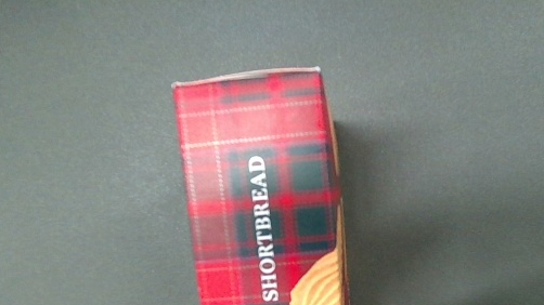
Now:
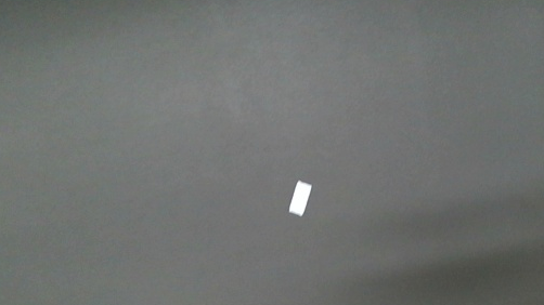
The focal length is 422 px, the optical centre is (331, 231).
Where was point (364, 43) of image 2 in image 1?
[420, 36]
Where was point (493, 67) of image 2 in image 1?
out of view
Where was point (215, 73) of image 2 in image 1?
[103, 146]
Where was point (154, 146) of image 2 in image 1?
out of view
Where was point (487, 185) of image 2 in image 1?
out of view
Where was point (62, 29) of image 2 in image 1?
out of view
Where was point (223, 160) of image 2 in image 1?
out of view
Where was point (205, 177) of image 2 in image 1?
out of view
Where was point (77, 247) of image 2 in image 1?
out of view
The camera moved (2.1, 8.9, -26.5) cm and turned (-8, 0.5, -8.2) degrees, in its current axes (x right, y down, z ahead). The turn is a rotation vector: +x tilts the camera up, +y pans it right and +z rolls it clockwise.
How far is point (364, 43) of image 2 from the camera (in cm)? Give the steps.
In image 1: (420, 36)
Lens distortion: small
Corrected for the turn = (420, 36) rotated by (8, -0.5, 8.2) degrees = (456, -24)
Disparity in x = 456 - 364 = 92 px
Pixels from centre = 456 - 331 = 125 px
Depth = (focal length · move right - pixels from centre · move ahead) / disparity = (422 · 2.1 - 125 · (-26.5)) / 92 = (886.2 - (-3312.5)) / 92 = 4198.7 / 92 = 45.6 cm
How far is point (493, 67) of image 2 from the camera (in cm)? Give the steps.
In image 1: out of view, so can't triangulate
Estimated depth ≈ 45.3 cm
